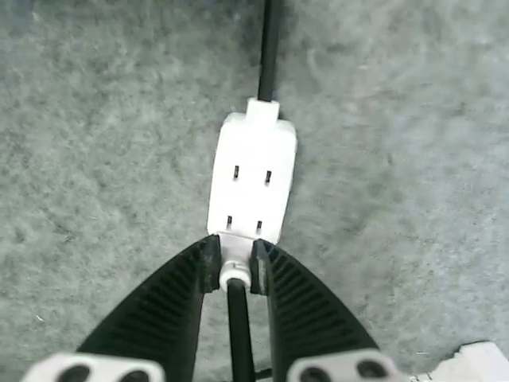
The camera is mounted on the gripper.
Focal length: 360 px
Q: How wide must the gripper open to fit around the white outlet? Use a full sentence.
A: A grasp on the white outlet requires a jaw opening of about 3.1 centimeters.
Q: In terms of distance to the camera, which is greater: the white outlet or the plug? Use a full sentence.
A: Out of the white outlet and the plug, the one further from the camera is the white outlet.
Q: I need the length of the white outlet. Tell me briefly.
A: The estimated length of the white outlet is 5.3 centimeters.
